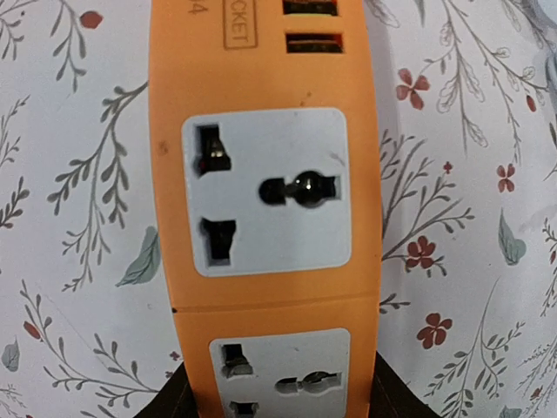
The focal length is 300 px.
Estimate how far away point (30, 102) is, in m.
0.08
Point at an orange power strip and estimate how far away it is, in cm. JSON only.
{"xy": [262, 96], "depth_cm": 5.6}
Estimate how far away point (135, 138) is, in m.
0.09
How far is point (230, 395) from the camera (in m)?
0.07
